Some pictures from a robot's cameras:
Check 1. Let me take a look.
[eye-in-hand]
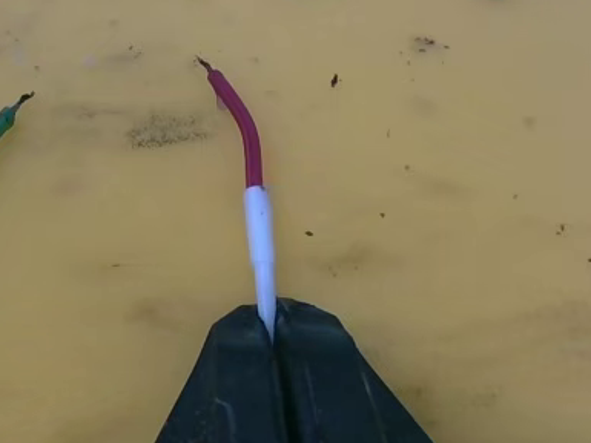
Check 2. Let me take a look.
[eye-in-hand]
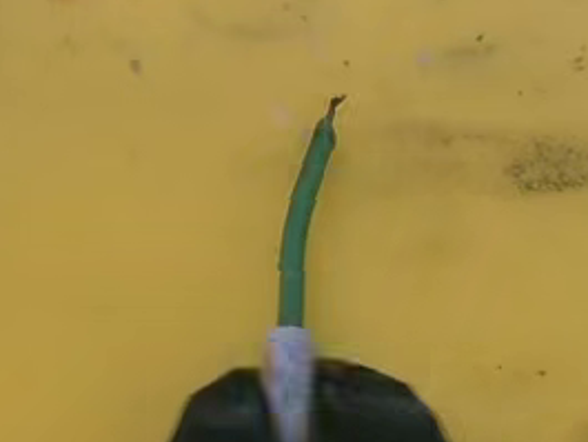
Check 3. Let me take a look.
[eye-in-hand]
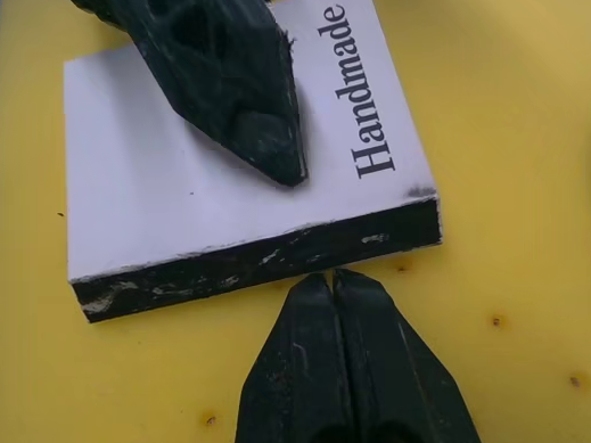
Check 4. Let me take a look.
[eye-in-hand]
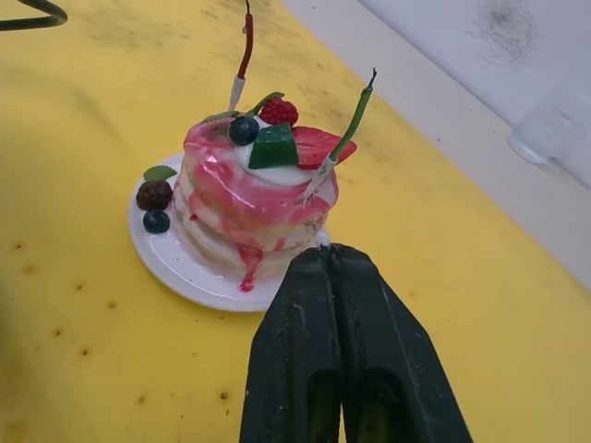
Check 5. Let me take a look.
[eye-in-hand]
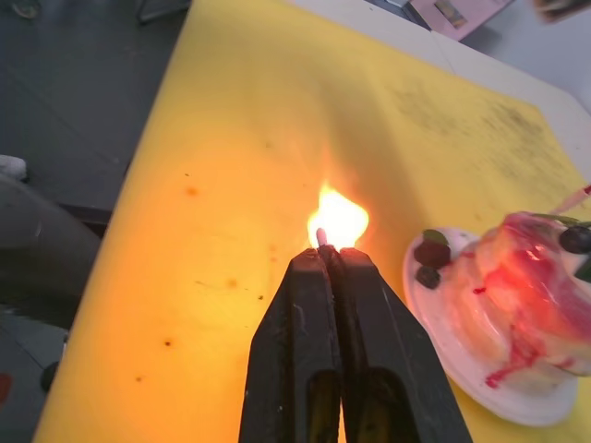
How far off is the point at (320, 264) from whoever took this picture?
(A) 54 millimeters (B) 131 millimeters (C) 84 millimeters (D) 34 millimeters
C
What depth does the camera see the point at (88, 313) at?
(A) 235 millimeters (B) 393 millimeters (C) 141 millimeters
C
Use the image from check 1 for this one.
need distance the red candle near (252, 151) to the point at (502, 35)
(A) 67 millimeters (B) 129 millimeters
A
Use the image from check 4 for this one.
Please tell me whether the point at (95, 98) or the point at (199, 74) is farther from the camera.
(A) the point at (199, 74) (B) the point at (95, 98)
A
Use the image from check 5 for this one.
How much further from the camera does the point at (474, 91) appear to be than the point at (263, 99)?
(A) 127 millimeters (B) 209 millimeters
B
